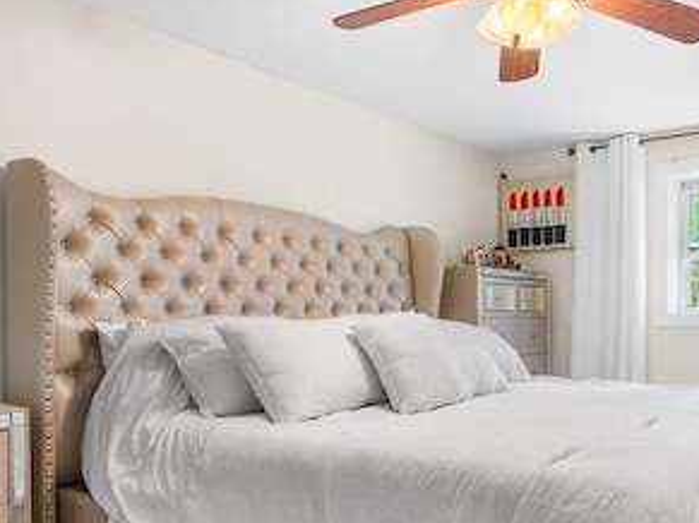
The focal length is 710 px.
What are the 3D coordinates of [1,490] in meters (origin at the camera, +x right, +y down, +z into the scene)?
(-1.02, 0.69, 2.24)

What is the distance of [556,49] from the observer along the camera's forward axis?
10.5 ft

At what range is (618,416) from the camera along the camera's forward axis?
6.90ft

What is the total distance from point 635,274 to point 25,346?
3507mm

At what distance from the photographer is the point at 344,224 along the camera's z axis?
4.03 m

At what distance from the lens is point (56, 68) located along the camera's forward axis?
9.74 ft

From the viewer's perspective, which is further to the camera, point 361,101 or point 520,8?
point 361,101

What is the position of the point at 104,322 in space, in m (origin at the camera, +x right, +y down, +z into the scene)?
(-0.87, 0.24, 2.75)

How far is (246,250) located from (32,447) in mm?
1200

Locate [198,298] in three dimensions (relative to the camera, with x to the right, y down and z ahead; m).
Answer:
(-0.61, 0.17, 3.09)

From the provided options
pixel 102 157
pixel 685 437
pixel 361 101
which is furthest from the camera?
pixel 361 101

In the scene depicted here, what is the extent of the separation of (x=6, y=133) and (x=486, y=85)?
2164 millimetres

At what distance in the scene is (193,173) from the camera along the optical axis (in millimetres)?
3348

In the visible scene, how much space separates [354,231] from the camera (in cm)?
395

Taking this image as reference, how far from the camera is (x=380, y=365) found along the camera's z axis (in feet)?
8.30

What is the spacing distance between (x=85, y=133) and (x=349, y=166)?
147 centimetres

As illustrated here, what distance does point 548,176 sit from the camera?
505cm

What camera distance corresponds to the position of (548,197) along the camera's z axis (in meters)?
5.02

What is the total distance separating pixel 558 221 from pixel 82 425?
3473 millimetres

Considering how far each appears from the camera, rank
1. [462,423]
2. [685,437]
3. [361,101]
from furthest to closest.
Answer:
[361,101], [462,423], [685,437]

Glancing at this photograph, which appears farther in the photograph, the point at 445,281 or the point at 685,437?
the point at 445,281

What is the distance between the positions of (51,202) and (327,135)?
1.70m

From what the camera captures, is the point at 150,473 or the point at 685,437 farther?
the point at 150,473
